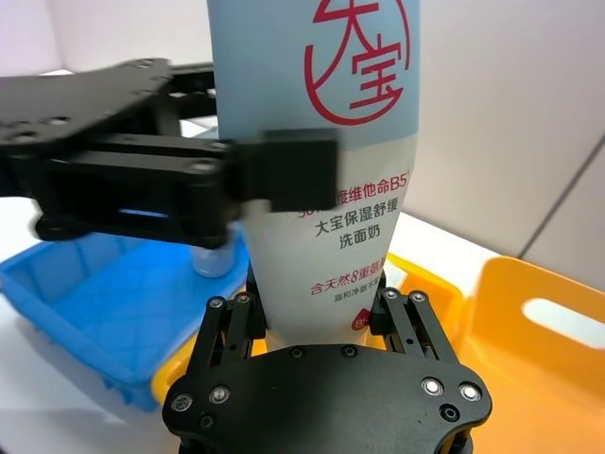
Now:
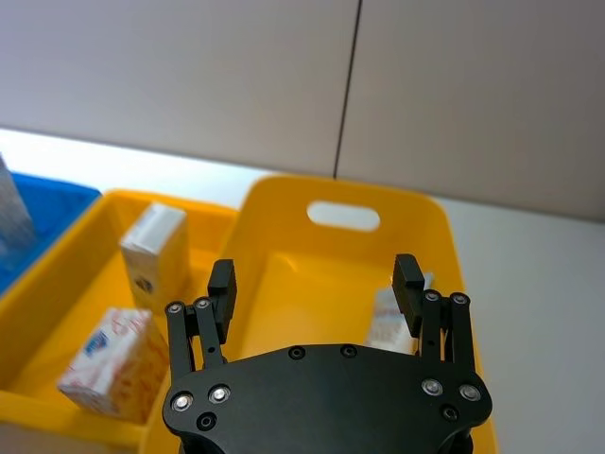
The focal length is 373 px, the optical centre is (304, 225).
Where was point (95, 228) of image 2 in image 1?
hidden
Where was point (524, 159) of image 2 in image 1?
out of view
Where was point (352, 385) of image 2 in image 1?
on the gripper
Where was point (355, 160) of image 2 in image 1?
[560, 248]
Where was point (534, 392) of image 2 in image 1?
out of view
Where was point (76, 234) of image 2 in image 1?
hidden
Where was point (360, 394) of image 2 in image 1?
on the gripper
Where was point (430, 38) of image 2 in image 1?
out of view
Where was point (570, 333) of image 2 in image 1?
out of view
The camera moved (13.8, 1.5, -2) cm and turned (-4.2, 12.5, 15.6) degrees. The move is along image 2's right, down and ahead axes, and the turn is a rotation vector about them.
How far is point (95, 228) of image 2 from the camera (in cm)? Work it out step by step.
Match in image 1: hidden, so can't triangulate
Depth: about 40.6 cm
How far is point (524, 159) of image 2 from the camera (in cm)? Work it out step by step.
Match in image 1: out of view, so can't triangulate
Depth: about 50.4 cm
